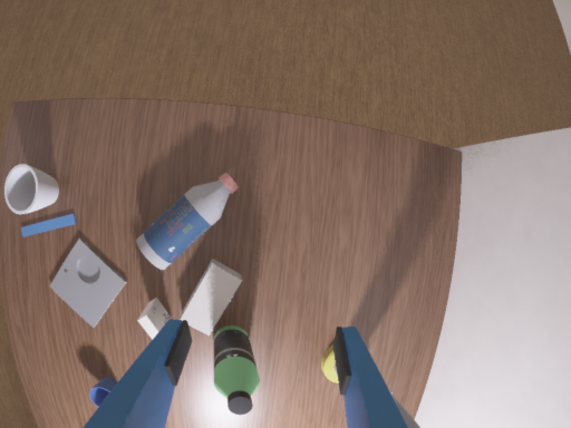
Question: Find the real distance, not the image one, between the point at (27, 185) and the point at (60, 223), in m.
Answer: 0.09 m

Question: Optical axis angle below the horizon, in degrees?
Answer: 77 deg

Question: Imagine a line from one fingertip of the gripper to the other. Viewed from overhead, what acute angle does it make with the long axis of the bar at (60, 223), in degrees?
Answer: 12 deg

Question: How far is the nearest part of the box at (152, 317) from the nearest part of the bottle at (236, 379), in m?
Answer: 0.08 m

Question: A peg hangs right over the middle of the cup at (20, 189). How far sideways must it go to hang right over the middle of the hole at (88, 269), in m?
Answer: 0.15 m

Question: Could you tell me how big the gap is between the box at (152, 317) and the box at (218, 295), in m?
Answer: 0.02 m

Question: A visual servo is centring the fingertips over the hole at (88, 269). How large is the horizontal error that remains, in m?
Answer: 0.25 m

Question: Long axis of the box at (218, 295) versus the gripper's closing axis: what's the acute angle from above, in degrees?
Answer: 60 deg

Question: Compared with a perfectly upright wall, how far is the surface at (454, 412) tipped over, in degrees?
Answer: 0 deg

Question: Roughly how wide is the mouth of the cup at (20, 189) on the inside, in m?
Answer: 0.06 m

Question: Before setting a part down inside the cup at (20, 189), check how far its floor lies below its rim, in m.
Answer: 0.08 m

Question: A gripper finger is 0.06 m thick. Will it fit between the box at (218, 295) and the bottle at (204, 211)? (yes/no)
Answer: No

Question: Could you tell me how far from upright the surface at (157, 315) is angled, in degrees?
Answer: 0 deg

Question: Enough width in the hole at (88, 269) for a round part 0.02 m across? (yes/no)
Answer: Yes

